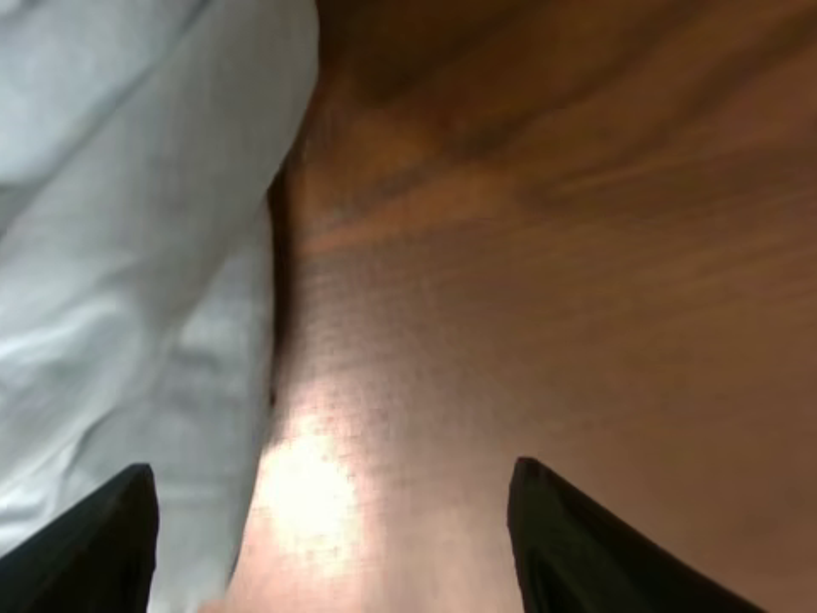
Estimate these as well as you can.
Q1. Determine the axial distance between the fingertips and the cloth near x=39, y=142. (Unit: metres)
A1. 0.093

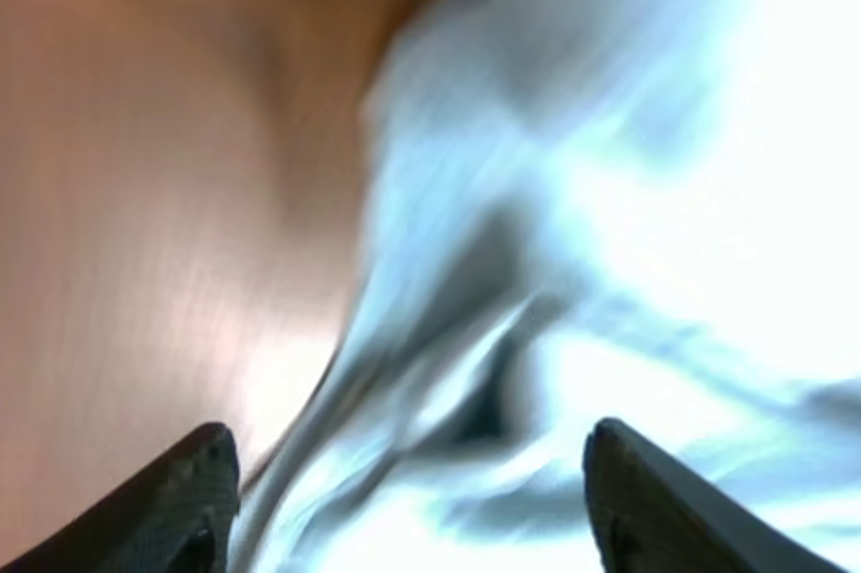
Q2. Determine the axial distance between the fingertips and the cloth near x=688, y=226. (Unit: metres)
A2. 0.083

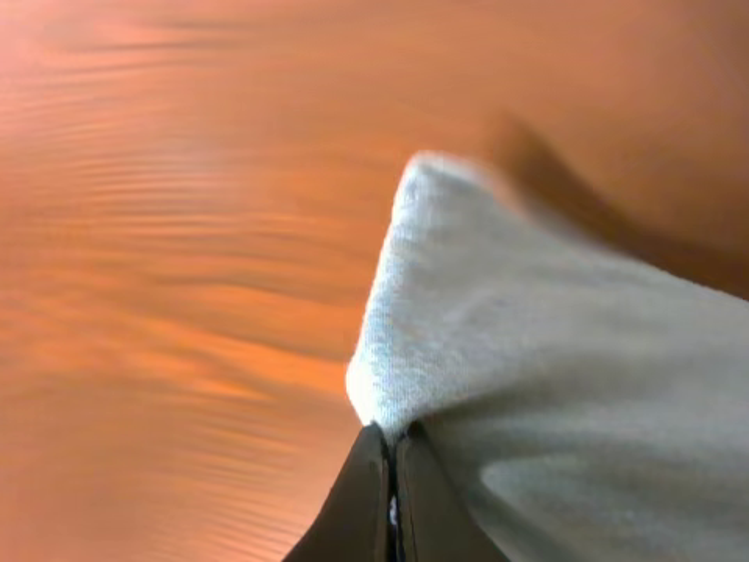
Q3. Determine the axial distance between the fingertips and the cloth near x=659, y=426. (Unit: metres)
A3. 0.049

